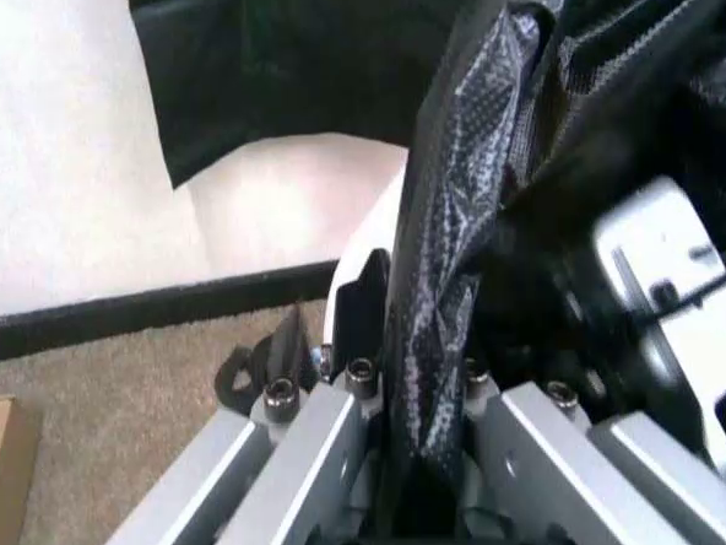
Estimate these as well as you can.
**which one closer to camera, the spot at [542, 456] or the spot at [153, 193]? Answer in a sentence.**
The spot at [542, 456] is nearer the lens.

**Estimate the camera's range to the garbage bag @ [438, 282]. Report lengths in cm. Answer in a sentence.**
The garbage bag @ [438, 282] sits about 8.4 cm away.

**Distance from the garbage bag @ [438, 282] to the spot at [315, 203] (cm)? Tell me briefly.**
Roughly 40.8 cm in a straight line.

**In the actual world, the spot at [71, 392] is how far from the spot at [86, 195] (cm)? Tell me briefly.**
About 18.9 cm, straight-line.

